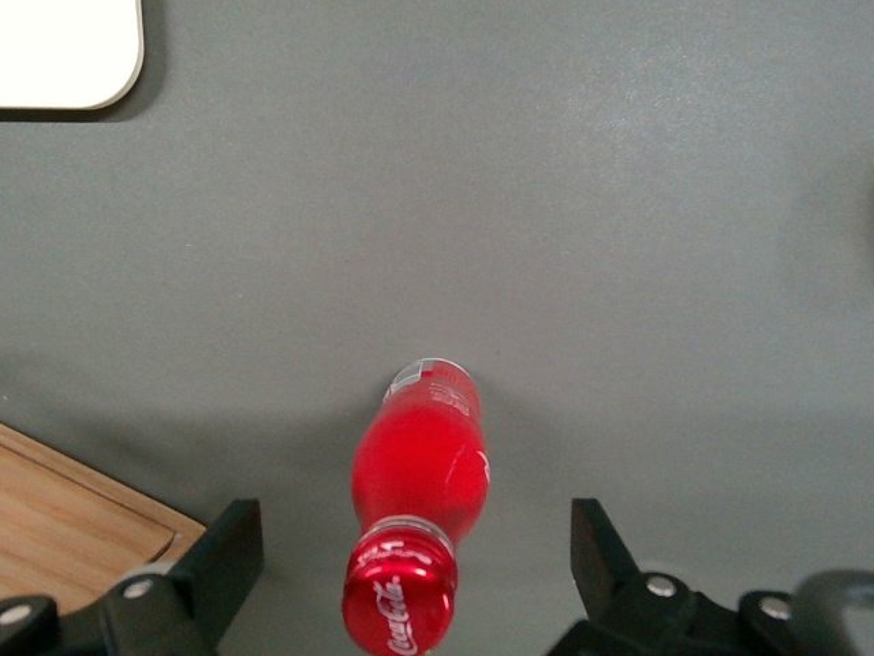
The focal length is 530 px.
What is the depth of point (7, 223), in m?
0.30
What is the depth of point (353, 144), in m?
0.29
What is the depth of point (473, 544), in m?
0.32
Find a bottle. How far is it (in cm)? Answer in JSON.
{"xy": [419, 470], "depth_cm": 16.1}
